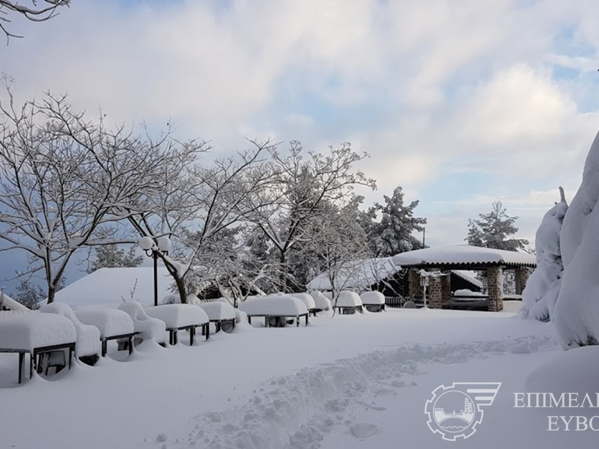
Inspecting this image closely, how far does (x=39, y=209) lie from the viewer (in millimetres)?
14560

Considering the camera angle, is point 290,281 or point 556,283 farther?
point 290,281

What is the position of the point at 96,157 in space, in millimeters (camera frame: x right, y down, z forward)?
(-6192, -2057, 14379)

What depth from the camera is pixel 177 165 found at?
17.5 metres

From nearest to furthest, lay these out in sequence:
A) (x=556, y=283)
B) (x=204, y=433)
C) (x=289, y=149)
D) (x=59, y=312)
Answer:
(x=204, y=433) < (x=59, y=312) < (x=556, y=283) < (x=289, y=149)

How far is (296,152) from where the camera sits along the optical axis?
1049 inches

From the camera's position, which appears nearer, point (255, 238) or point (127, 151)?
point (127, 151)

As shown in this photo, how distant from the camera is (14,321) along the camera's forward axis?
636 centimetres

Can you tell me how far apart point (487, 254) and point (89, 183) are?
21471 millimetres

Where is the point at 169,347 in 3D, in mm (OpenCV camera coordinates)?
(-2705, 2563, 9876)

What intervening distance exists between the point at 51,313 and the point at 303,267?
25.0 m

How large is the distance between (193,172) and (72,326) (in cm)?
1382

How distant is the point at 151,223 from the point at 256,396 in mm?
15692

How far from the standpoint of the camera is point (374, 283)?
30299 mm

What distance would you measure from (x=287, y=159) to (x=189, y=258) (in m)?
11.2

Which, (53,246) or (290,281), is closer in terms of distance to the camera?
(53,246)

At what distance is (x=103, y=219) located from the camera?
1513cm

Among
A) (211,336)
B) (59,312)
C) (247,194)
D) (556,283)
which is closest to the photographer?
(59,312)

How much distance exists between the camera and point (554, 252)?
1503cm

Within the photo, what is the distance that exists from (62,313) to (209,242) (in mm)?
10570

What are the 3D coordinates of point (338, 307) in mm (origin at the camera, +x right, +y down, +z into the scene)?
(1821, 3904, 22637)

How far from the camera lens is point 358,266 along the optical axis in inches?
1064

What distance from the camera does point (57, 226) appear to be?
48.7 feet
